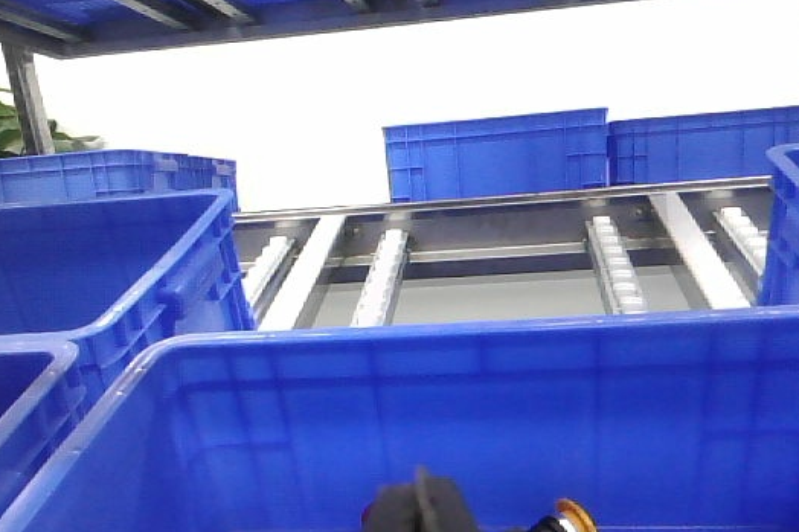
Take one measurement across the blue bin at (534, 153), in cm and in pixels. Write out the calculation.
Real span: about 42.1 cm
Edges: (387, 166), (606, 147)
Apparent span = sqrt((606 - 387)^2 + (166 - 147)^2) = 220 px
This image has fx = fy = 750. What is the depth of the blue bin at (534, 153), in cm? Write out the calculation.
Distance = focal length * real span / apparent span = 750 * 42.1 / 220 = 143.5 cm
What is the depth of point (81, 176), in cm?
154.9
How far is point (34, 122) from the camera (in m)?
2.001
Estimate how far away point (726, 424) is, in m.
0.470
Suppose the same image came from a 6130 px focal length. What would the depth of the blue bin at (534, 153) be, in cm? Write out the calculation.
Distance = focal length * real span / apparent span = 6130 * 42.1 / 220 = 1173.1 cm
